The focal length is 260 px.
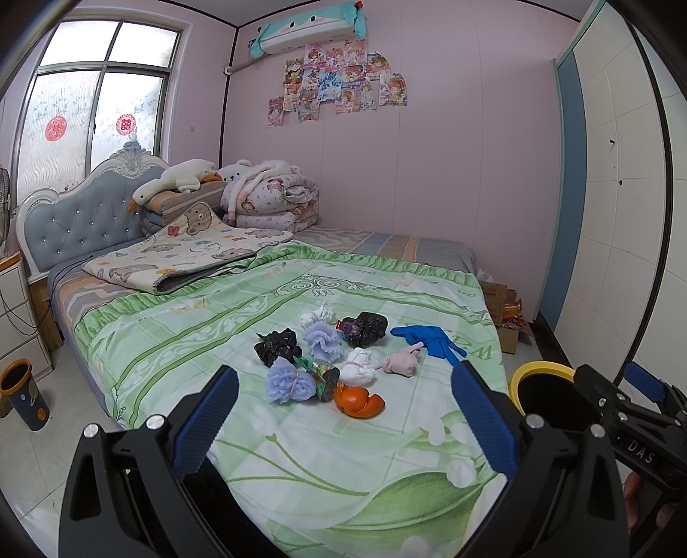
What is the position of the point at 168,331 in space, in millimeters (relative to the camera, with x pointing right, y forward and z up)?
(-386, 481, -85)

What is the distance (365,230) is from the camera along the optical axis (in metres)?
1.979

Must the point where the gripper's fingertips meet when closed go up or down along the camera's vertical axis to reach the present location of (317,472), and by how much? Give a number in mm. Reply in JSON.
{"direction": "down", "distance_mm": 163}

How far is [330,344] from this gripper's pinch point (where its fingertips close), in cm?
32.4

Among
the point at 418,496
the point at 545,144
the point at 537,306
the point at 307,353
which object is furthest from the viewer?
the point at 537,306

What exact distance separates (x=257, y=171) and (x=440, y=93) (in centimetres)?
142.2

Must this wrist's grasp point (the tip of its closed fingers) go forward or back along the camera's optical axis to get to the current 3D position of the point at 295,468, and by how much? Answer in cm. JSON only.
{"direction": "forward", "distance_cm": 11.3}

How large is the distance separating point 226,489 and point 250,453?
0.057m

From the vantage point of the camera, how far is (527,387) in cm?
45.2

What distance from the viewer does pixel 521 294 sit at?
5.369 feet

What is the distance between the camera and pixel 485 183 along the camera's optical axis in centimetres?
150.3

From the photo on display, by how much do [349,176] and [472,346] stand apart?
169.4cm

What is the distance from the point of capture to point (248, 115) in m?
1.994

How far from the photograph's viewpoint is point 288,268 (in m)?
0.989

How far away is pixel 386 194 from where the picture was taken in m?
1.820

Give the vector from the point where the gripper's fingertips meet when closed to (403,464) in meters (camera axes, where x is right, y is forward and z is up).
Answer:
(0.069, 0.121, -0.164)

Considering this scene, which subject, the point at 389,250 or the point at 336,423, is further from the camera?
the point at 389,250

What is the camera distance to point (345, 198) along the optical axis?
1953 millimetres

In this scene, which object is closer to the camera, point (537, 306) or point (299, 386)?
point (299, 386)

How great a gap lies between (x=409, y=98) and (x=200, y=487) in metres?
2.143

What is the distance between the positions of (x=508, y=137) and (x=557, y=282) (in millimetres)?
1027

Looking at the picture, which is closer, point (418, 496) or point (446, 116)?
point (418, 496)

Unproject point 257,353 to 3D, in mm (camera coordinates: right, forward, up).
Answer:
(-145, 420, -103)

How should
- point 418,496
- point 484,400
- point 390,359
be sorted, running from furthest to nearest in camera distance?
1. point 390,359
2. point 418,496
3. point 484,400

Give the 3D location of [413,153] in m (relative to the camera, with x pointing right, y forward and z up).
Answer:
(0.488, 1.634, 0.977)

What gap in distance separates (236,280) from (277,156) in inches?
66.57

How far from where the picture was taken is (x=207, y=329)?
0.515 meters
